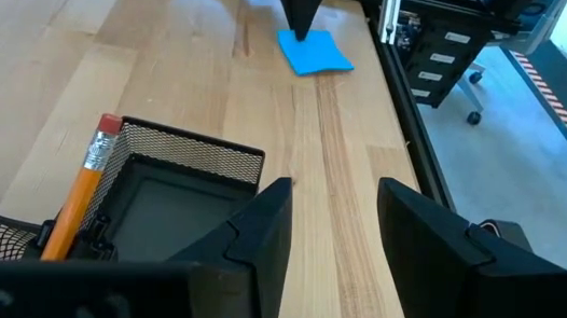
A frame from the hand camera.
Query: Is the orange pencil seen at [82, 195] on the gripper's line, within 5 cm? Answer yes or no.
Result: no
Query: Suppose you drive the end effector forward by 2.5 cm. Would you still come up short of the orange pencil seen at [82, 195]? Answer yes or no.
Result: no
